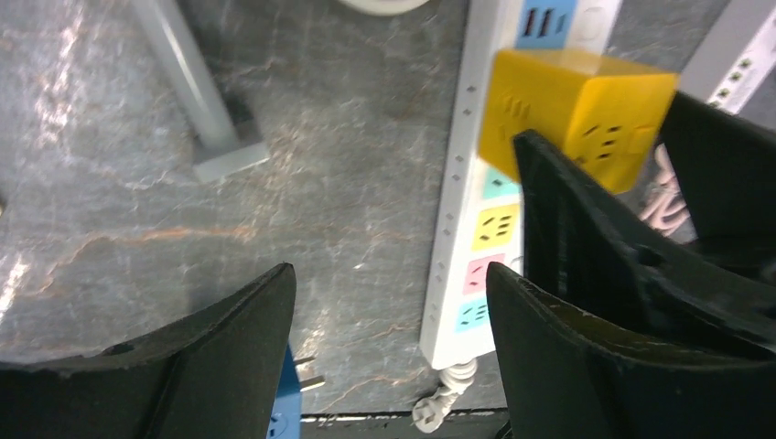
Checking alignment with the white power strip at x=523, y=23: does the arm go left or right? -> right
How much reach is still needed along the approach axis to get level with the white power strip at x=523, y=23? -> 0.117 m
